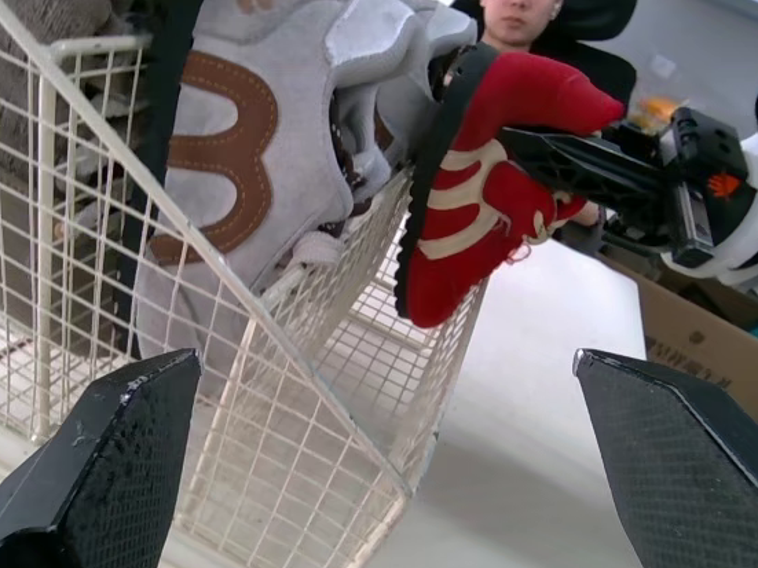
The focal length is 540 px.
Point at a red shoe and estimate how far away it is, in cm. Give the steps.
Position in the image: (476, 206)
Edge pixels: (435, 326), (553, 61)
Size in pixels = √((553 − 435)² + (326 − 61)²) = 290 px
True size ≈ 14.2 cm
Depth = focal length × true size ÷ size in pixels = 540 × 14.2 ÷ 290 = 26.4 cm
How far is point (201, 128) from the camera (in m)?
0.16
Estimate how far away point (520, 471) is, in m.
0.35
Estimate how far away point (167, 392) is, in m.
0.09
